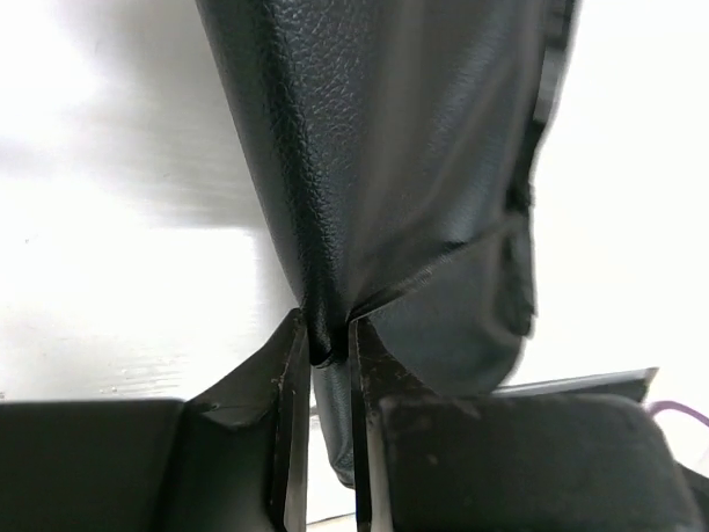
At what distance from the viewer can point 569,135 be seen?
22.7cm

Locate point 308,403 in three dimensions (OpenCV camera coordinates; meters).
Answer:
(-0.011, 0.035, 0.113)

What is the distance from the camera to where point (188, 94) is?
5.98 inches

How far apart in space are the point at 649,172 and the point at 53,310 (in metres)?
0.31

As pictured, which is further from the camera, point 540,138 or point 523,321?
point 523,321

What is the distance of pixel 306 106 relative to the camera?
10.2 centimetres

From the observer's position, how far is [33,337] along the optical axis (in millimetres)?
170

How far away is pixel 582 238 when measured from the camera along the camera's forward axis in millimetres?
271

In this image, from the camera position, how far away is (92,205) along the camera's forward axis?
15.6 cm

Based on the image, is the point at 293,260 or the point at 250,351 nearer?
the point at 293,260

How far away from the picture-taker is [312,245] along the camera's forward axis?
4.61 inches

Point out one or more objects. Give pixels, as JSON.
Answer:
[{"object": "floppy black pouch", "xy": [385, 161]}]

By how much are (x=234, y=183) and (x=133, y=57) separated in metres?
0.05

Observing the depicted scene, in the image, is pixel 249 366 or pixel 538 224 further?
pixel 538 224

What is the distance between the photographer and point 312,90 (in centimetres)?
10.1

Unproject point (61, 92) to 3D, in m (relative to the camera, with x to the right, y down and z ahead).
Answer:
(-0.090, -0.053, 0.138)

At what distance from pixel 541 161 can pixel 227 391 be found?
20.3cm
